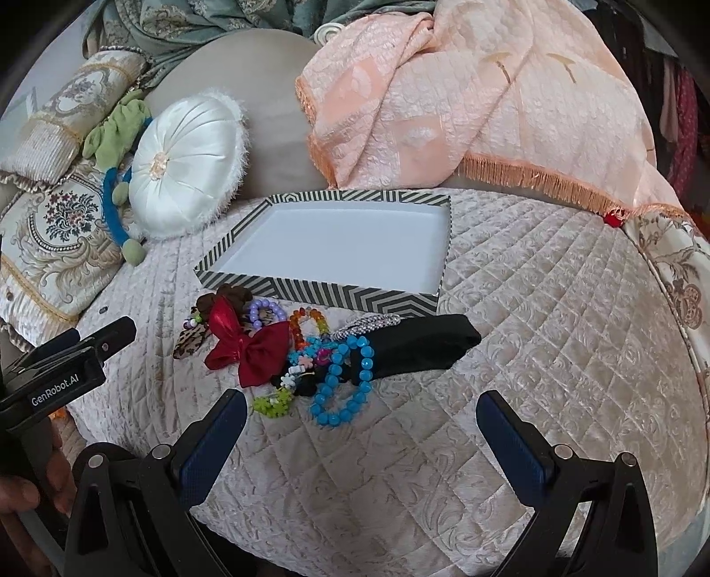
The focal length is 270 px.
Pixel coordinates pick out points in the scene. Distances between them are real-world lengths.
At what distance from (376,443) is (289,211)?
436 mm

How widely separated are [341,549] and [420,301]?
22.1 cm

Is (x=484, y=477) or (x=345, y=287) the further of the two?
(x=345, y=287)

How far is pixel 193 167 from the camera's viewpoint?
441 millimetres

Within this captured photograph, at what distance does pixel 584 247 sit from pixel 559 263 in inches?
3.54

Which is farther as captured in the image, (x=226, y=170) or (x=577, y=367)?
(x=226, y=170)

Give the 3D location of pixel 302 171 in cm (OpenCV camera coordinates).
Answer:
(-12.7, -33.6, 57.1)

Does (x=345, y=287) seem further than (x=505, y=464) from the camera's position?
Yes

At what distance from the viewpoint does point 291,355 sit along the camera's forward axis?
0.232m

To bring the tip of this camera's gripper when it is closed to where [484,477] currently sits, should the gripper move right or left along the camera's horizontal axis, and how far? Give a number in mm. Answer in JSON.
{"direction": "right", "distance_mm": 92}

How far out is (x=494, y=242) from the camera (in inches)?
13.70

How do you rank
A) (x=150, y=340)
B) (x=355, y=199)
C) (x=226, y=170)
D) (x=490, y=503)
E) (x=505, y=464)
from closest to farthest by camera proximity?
1. (x=505, y=464)
2. (x=490, y=503)
3. (x=150, y=340)
4. (x=355, y=199)
5. (x=226, y=170)

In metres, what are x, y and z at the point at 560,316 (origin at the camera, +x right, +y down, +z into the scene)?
(0.228, 0.001, 0.245)

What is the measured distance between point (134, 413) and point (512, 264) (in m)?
0.515

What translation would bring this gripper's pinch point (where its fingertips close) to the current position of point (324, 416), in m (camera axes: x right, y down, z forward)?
(-0.027, 0.043, 0.075)

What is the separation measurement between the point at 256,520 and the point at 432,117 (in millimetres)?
611

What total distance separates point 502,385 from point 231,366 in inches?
10.16

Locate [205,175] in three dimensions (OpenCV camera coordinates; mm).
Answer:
(-317, -292, 453)

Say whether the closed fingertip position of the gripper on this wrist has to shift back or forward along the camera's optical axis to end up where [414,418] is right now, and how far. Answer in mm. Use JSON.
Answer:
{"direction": "forward", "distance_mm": 71}

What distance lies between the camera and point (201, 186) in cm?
46.2

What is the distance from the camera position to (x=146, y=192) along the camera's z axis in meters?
0.468

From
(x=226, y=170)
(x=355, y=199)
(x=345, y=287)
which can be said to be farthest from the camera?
(x=226, y=170)

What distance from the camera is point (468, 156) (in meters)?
0.416

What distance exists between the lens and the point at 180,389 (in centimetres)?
24.6

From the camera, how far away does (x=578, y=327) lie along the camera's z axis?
230 millimetres

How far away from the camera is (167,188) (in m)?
0.457

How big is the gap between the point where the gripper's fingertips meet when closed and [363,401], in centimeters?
8.6
